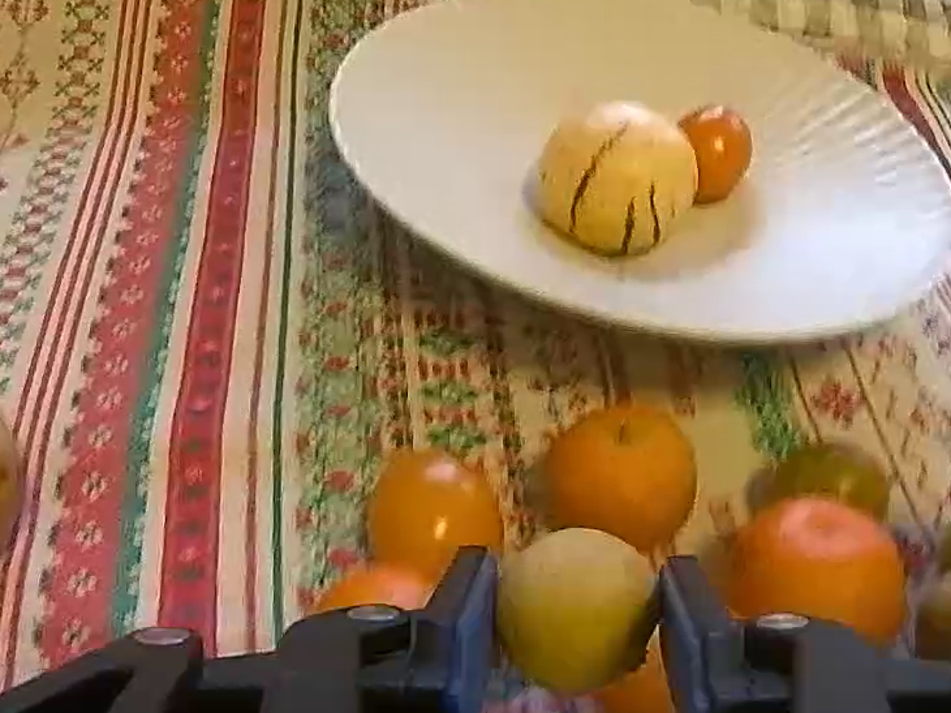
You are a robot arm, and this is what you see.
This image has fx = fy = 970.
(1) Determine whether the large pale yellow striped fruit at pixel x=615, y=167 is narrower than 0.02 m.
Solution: no
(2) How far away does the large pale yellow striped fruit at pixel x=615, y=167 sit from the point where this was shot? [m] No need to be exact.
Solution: 0.30
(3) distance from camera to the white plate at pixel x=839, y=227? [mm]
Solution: 324
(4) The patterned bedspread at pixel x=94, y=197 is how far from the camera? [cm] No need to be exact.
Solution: 31
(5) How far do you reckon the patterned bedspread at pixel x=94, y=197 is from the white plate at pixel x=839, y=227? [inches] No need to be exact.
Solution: 10
